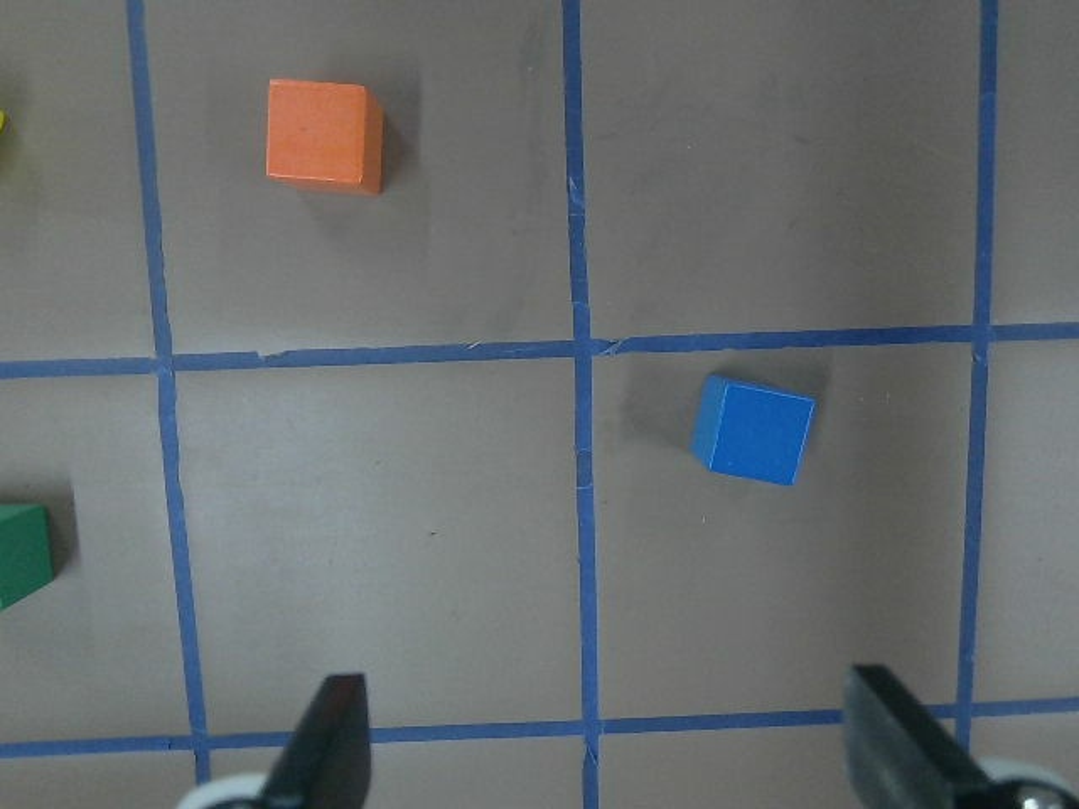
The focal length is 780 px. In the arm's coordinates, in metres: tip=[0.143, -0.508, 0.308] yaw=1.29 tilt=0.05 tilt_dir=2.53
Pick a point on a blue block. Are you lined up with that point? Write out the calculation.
Blue block: pixel (751, 433)
Where the gripper would land: (556, 466)
Error right in the picture ≈ 0.103 m
Error up in the picture ≈ 0.023 m
Picture right, in the arm's axes = (cos(yaw), sin(yaw)) = (cos(1.29), sin(1.29)) = (0.277, 0.961)
Picture up, in the arm's axes = (-sin(yaw), cos(yaw)) = (-0.961, 0.277)
Move = error right · picture right + error up · picture up = 0.103 · (0.277, 0.961) + 0.023 · (-0.961, 0.277) = (0.006, 0.105) m
Goal = tip + move = (0.143, -0.508) + (0.006, 0.105) = (0.149, -0.403) m
Distance to move = √(0.006² + 0.105²) = 0.105 m
Lined up (within 0.02 m)? 0.105 ≥ 0.02, so no
